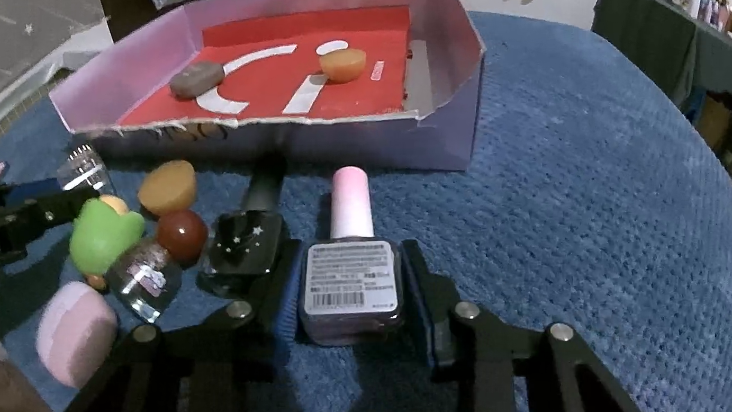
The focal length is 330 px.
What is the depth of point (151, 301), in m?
0.11
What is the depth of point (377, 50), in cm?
29.1
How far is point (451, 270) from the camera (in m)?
0.12
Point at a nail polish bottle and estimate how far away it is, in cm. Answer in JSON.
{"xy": [351, 290], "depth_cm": 9.8}
